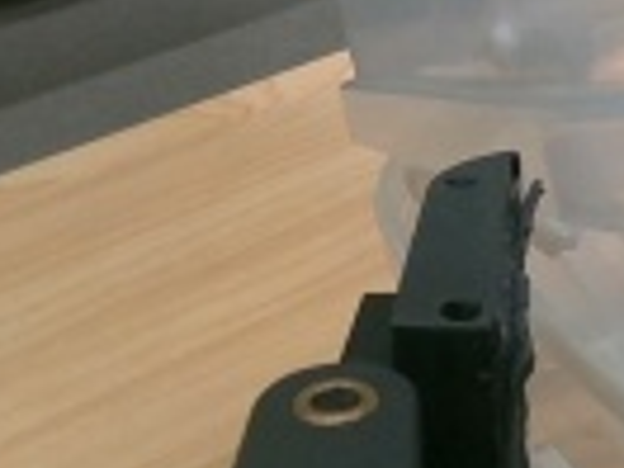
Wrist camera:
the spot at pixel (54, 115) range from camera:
151.8 centimetres
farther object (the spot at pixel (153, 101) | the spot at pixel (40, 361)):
the spot at pixel (153, 101)
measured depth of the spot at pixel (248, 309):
35.7 centimetres
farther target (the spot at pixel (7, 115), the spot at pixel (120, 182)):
the spot at pixel (7, 115)
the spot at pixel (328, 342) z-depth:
34.0 centimetres
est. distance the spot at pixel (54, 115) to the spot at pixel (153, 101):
13.4 centimetres
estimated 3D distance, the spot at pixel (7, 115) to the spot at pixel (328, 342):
128.2 centimetres
